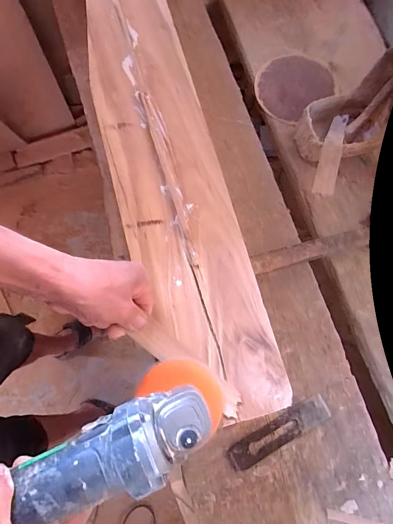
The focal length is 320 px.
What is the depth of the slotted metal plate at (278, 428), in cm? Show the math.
Endpoints: (229, 463), (325, 402)
Physical span ≈ 17.9 cm
Span in the image = √((325 − 229)² + (463 − 402)²) = 114 px
Depth = focal length × physical span ÷ span in the image = 320 × 17.9 ÷ 114 = 50.2 cm
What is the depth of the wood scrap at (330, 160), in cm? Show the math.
Endpoints: (338, 115), (321, 195)
Physical span ≈ 14.0 cm
Span in the image = √((338 − 321)² + (195 − 115)²) = 82 px
Depth = focal length × physical span ÷ span in the image = 320 × 14.0 ÷ 82 = 54.6 cm
